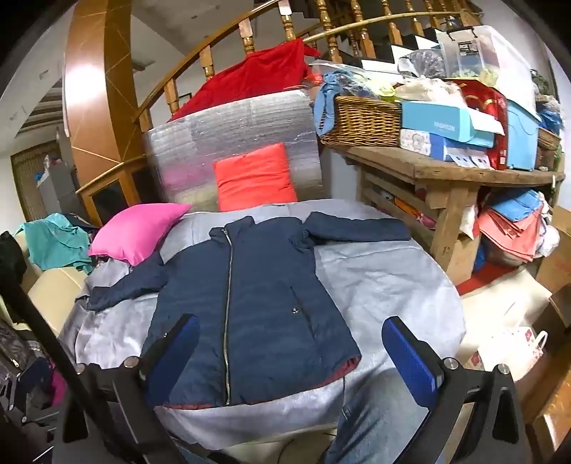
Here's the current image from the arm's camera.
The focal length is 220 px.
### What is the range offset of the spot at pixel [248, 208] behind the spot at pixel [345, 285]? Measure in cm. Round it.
55

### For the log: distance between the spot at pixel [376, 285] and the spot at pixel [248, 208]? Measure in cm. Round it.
74

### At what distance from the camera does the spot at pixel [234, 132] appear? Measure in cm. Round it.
106

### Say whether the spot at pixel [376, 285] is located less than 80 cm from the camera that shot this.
Yes

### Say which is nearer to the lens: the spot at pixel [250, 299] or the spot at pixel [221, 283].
spot at pixel [250, 299]

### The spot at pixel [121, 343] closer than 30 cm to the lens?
No

